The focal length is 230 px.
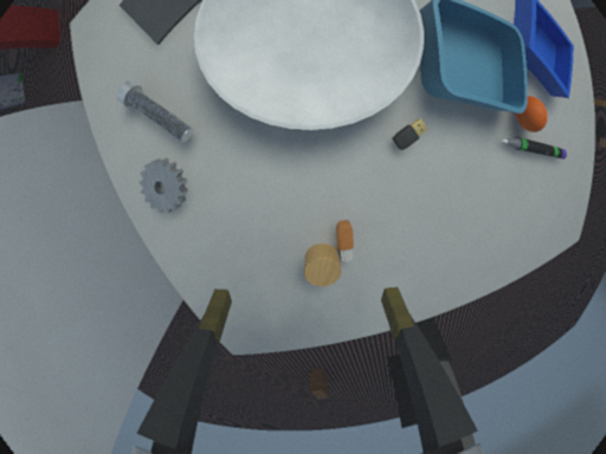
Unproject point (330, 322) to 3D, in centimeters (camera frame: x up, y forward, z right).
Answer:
(-12.9, 29.0, 3.8)

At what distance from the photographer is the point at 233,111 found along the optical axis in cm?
17.4

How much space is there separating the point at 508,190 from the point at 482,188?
0.048m

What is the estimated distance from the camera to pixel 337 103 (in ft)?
0.510

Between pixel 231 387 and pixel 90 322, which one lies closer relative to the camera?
pixel 90 322

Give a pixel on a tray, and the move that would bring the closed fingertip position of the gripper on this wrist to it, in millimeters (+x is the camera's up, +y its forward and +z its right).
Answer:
(472, 57), offset (207, -11, 159)

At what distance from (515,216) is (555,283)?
2627 millimetres

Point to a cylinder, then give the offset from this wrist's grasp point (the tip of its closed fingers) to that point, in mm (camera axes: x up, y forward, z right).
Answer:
(322,265), offset (9, 71, 16)

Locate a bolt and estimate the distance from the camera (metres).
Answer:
[153, 110], 0.154 metres

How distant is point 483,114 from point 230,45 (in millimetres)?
242

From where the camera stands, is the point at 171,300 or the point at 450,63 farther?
the point at 171,300

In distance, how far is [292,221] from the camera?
222mm

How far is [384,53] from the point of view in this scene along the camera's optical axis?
0.448ft

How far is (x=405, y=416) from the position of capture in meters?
1.085

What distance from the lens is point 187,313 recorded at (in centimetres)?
140.5

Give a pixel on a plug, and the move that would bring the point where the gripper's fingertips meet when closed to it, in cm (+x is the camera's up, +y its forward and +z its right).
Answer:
(345, 239), offset (3.4, 7.1, 3.7)

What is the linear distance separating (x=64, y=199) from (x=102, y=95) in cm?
29.5

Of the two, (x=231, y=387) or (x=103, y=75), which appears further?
(x=231, y=387)

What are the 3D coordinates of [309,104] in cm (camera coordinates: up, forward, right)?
(9.4, 15.8, 0.5)

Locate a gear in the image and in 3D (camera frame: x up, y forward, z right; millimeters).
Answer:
[171, 182], at (43, 193, -128)

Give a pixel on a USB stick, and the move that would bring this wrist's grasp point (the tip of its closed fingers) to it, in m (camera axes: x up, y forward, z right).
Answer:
(410, 134), offset (0.124, 0.026, 0.089)

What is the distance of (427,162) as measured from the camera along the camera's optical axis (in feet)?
0.616

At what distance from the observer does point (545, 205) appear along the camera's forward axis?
0.194 meters
